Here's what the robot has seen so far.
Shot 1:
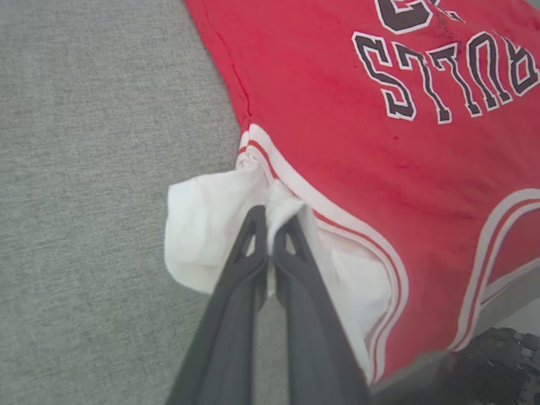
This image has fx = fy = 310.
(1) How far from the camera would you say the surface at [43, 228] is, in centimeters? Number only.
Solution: 14
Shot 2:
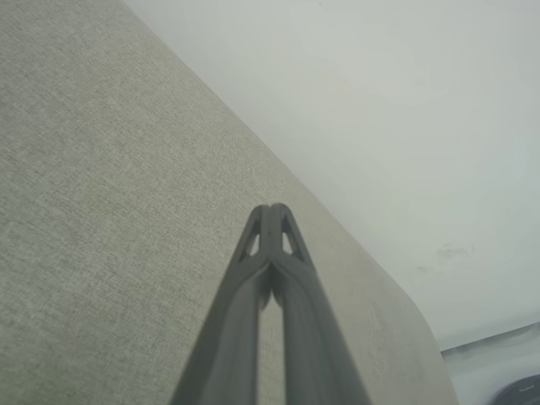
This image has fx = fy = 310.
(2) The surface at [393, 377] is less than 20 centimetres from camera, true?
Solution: no
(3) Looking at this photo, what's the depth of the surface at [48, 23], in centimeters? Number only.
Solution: 23
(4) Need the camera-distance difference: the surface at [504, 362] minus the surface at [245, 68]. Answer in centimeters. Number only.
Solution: 44
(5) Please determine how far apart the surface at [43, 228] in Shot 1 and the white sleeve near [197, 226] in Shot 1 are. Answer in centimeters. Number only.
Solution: 7
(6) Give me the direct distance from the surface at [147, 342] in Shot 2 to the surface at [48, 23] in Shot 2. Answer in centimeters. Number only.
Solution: 24
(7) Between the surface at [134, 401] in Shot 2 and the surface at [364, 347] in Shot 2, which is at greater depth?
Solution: surface at [364, 347] in Shot 2
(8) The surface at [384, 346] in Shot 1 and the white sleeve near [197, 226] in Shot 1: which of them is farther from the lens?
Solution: surface at [384, 346] in Shot 1
